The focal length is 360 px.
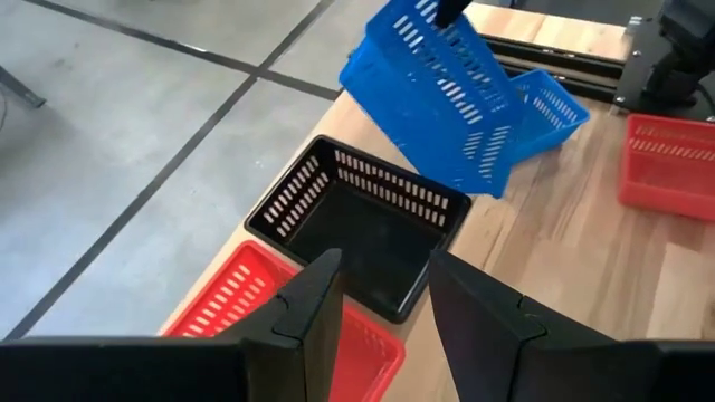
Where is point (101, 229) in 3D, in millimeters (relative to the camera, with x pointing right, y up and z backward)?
(-1227, -120, -1697)

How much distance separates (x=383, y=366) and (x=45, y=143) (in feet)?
8.72

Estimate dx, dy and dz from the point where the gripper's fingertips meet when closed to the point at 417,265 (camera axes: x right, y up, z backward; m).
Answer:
(0.040, -0.034, -0.206)

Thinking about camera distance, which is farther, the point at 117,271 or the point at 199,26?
the point at 199,26

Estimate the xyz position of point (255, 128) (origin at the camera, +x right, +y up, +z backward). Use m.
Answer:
(-0.541, 0.388, -1.865)

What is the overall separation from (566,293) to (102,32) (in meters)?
3.39

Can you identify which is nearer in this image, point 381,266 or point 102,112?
point 381,266

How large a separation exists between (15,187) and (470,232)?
2514 millimetres

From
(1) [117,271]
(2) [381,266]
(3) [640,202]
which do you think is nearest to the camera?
(2) [381,266]

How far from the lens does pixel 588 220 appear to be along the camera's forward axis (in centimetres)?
46.0

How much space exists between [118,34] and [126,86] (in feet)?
2.19

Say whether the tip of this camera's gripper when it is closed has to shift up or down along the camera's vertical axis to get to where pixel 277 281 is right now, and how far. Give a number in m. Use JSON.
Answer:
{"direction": "down", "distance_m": 0.048}

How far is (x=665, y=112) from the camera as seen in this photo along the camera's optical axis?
0.50 m

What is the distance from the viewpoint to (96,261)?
160.7 centimetres

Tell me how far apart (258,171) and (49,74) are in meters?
1.98

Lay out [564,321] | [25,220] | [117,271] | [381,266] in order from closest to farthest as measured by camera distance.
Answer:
[564,321]
[381,266]
[117,271]
[25,220]

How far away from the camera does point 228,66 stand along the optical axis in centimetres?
218.2

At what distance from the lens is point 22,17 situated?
9.677ft

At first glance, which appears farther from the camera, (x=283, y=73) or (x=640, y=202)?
(x=283, y=73)

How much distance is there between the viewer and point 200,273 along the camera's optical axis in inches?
58.31

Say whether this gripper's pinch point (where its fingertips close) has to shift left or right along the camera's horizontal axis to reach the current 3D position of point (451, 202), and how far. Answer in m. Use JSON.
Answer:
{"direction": "right", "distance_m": 0.065}

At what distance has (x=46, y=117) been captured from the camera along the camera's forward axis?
222.9cm

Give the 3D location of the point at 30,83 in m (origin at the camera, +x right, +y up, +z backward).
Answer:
(-2.256, 0.829, -2.453)

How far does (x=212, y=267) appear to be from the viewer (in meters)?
0.35

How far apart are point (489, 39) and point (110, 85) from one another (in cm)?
251.7

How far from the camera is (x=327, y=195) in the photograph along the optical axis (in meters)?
0.37

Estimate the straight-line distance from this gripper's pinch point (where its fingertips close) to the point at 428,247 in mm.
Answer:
218
